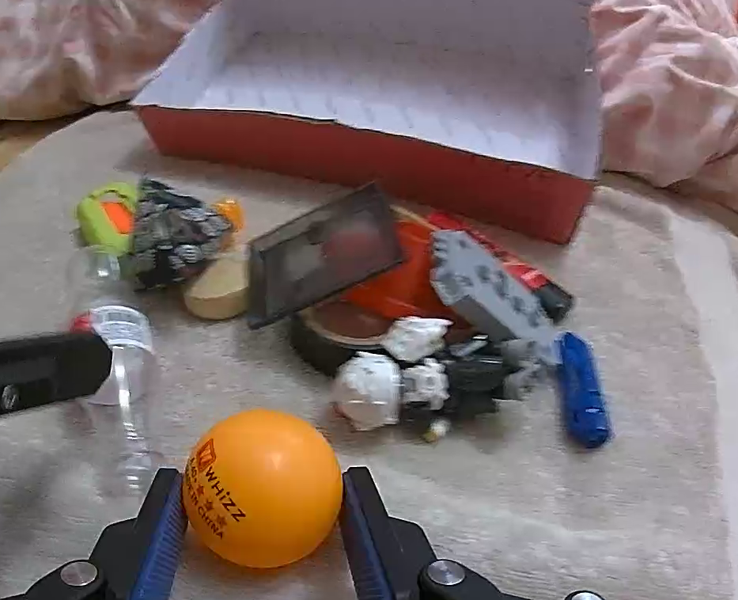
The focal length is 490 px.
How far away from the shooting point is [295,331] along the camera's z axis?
0.175m

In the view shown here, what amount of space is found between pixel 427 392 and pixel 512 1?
0.292 metres

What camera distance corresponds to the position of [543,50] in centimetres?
31.5

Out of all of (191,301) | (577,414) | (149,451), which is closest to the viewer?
(149,451)

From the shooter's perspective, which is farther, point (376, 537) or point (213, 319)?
point (213, 319)

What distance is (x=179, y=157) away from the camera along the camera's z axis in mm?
303

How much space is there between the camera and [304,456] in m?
0.101

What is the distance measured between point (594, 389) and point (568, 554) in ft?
0.206

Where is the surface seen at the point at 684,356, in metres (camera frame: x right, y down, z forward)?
(0.155, 0.021, 0.199)

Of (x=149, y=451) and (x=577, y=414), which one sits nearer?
(x=149, y=451)

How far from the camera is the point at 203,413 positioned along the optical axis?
0.497 ft

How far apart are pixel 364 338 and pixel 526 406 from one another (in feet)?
0.214

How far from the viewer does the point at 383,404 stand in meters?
0.141

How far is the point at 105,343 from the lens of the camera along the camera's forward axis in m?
0.116

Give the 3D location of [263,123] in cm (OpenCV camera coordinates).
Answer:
(-5.4, -9.9, 25.4)

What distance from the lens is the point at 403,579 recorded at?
0.075 m

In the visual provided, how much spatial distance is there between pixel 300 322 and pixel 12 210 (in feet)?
0.761

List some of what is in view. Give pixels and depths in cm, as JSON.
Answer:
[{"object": "orange ball", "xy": [263, 487], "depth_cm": 9.3}]
